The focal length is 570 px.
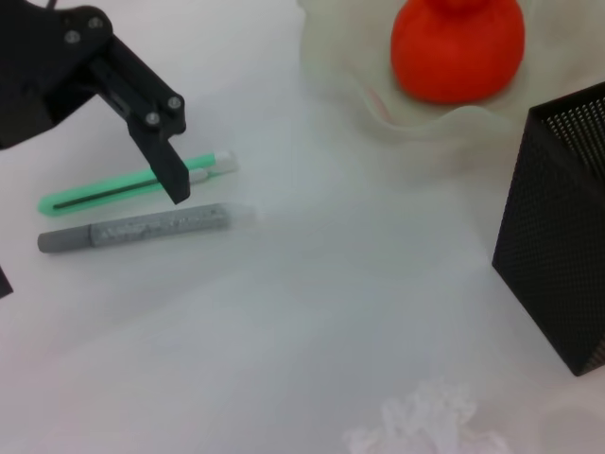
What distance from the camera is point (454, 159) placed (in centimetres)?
35.5

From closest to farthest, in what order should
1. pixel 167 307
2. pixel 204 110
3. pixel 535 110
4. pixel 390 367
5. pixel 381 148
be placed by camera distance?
pixel 535 110 < pixel 390 367 < pixel 167 307 < pixel 381 148 < pixel 204 110

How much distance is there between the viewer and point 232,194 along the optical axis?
0.361m

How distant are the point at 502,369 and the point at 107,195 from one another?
25.4 centimetres

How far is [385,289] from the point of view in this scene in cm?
30.6

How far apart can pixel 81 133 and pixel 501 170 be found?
28.9 centimetres

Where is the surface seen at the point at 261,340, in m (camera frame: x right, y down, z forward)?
(-0.025, 0.058, 0.298)

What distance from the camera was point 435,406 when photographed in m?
0.267

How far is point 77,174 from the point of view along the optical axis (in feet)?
1.280

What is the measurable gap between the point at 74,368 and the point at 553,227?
244 mm

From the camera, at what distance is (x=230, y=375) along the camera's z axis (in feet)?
0.947

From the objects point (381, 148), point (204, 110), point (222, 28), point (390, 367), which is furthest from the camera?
point (222, 28)

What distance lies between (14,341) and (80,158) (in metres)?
0.137

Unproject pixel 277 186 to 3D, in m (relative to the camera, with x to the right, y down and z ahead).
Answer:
(-0.020, -0.026, 0.360)

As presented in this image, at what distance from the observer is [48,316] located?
1.065 ft

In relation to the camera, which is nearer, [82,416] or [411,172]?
[82,416]

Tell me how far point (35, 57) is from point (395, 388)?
211 mm

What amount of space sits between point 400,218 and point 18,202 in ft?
0.820

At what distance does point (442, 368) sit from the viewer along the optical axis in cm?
27.7

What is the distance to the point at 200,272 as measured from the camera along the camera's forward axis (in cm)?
32.8

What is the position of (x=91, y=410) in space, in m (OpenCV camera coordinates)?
(-0.108, 0.090, 0.288)

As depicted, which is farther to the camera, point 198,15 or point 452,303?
point 198,15

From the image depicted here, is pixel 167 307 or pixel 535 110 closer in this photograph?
pixel 535 110
